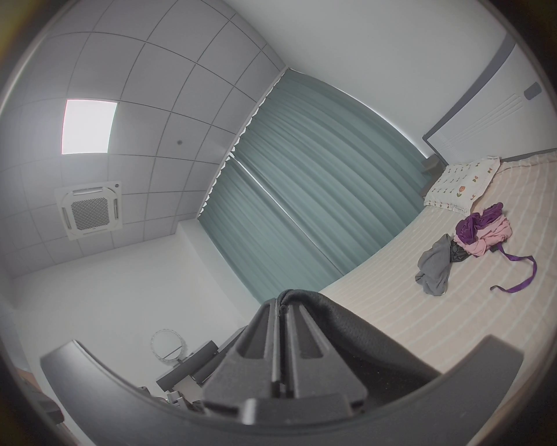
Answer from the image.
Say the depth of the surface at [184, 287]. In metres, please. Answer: Its depth is about 2.279 m.
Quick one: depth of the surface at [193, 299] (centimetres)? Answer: Its depth is about 224.0 cm.
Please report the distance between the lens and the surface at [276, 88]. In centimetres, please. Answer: Estimated at 178.9 cm.
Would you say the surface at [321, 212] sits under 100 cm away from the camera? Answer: Nope
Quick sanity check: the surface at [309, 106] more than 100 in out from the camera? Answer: Nope
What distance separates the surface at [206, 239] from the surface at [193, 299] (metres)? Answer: My estimate is 1.219 m.
